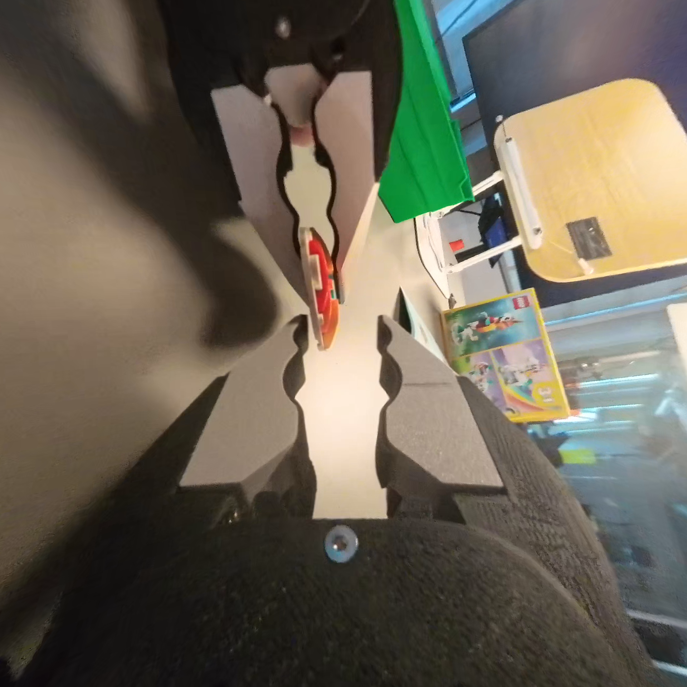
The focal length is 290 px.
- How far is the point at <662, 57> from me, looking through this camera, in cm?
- about 97.9 centimetres
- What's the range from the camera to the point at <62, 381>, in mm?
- about 89 millimetres
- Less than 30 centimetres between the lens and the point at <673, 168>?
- nope
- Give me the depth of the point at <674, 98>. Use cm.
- about 106.5 centimetres
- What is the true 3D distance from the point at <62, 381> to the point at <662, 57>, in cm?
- about 177.1 centimetres
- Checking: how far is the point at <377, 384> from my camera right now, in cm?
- about 26.1 centimetres
